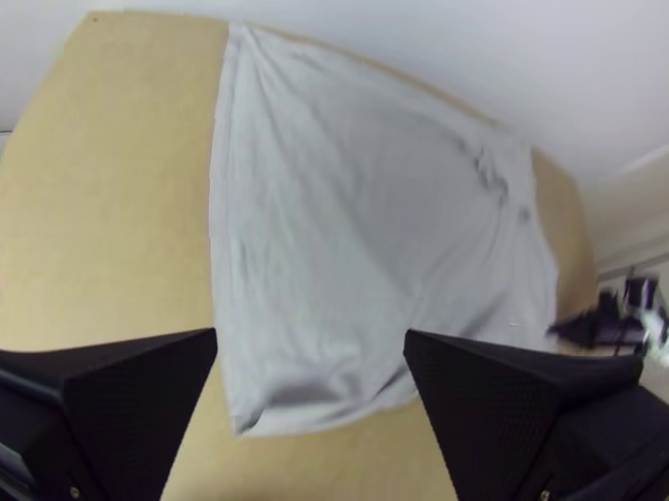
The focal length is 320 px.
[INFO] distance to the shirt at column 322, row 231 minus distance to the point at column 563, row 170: -410 mm
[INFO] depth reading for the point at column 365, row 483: 281 mm
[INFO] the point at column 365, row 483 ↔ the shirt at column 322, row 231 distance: 284 mm
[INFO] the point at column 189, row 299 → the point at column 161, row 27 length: 380 mm
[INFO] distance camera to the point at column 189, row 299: 263 mm
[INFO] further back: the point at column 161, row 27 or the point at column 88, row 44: The point at column 161, row 27
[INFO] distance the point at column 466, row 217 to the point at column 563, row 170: 595 mm
